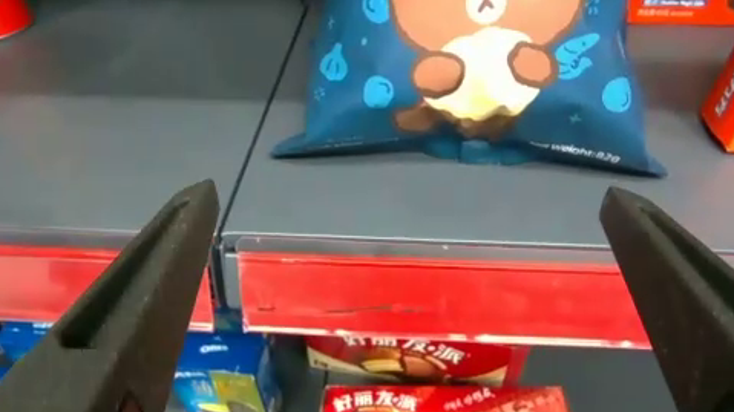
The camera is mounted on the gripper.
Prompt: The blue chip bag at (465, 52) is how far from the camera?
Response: 221 mm

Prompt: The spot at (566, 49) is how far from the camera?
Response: 218 mm

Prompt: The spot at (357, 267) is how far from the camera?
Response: 232 mm

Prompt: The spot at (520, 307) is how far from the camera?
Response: 232 mm

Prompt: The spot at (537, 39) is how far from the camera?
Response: 217 mm

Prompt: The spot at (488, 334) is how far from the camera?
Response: 239 mm

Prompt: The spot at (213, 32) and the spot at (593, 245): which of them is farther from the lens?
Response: the spot at (213, 32)

